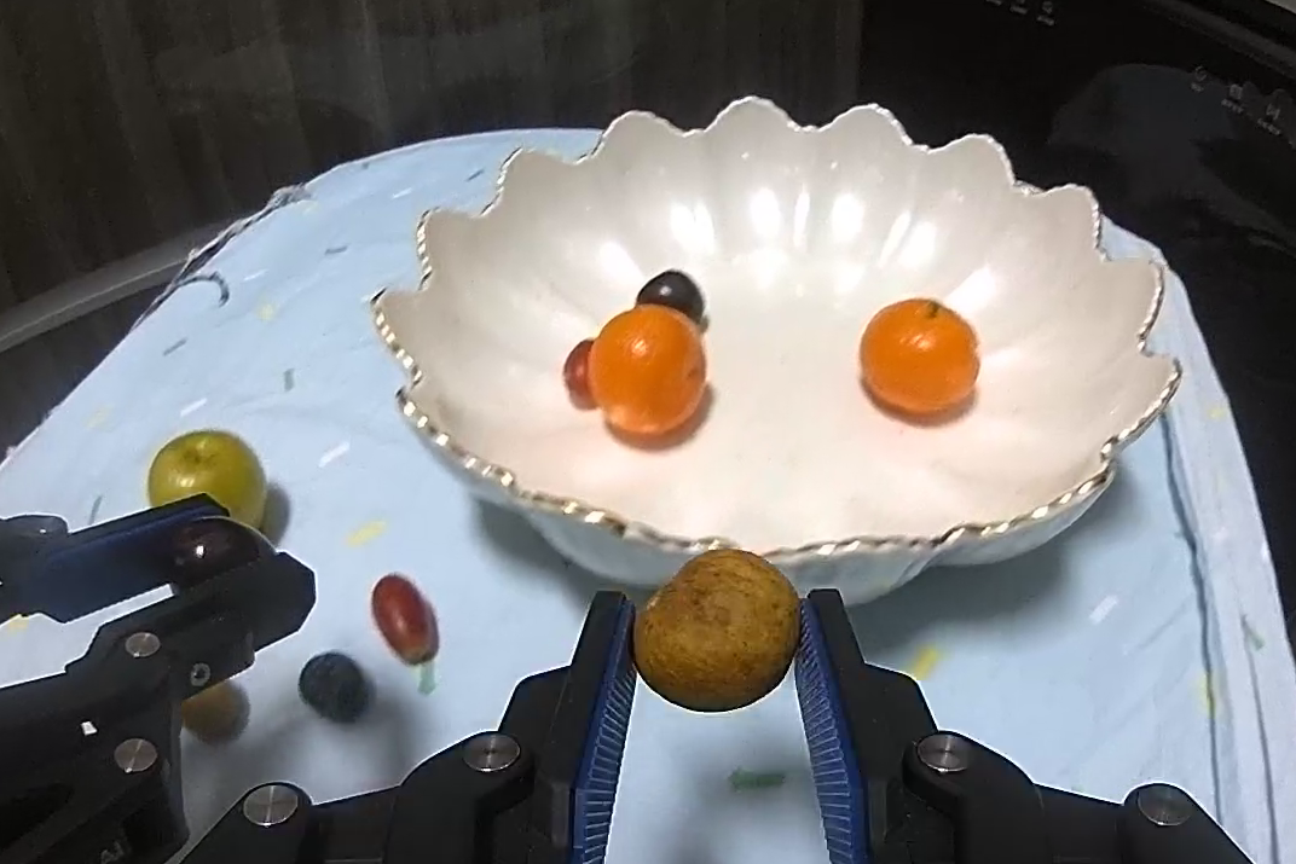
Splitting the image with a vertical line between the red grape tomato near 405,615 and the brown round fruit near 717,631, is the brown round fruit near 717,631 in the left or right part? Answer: Right
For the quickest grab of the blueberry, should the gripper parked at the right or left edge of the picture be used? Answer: Left
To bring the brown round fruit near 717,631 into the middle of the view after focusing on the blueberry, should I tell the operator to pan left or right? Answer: Right
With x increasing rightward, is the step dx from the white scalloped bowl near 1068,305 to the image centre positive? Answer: No
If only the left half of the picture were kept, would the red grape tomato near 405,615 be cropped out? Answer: No
